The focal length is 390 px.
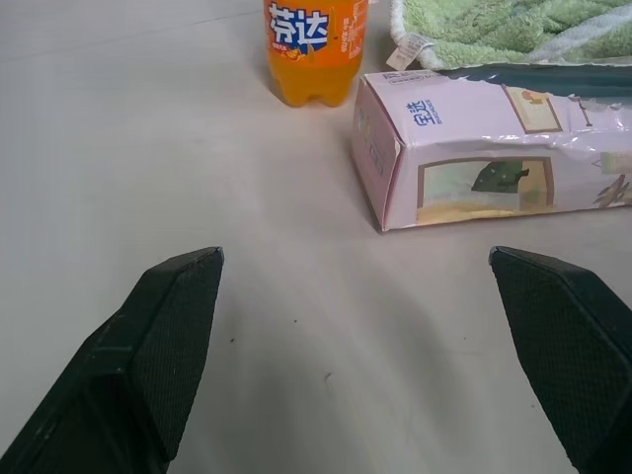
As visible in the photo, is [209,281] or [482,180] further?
[482,180]

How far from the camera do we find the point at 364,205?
0.189 meters

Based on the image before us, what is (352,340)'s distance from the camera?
0.474 ft

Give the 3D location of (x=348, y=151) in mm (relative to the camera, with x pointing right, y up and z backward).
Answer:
(17, 48, -214)

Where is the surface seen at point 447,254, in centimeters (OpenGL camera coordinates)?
(5.8, -0.7, -17.2)

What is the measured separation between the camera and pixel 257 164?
0.674 feet

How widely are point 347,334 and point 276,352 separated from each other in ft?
0.088

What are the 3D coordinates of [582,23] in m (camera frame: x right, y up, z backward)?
(0.160, 0.130, -0.232)

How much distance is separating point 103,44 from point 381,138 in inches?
9.82

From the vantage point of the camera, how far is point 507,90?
155 millimetres

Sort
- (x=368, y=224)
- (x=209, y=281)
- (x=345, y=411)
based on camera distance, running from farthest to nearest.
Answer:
(x=368, y=224) → (x=345, y=411) → (x=209, y=281)

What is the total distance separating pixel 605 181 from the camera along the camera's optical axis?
16.7 centimetres

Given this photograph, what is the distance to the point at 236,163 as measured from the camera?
0.206 metres

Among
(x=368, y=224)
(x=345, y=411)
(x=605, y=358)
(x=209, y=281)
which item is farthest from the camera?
(x=368, y=224)

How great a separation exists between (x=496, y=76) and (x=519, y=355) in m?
0.122

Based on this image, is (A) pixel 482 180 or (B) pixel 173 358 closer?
(B) pixel 173 358

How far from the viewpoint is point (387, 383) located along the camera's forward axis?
135 mm

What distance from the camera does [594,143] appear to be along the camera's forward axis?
153mm

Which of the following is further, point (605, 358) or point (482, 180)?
point (482, 180)

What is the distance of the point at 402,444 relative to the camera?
12.3cm

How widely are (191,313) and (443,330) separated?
4.02 inches

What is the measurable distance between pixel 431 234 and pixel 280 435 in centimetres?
10.7
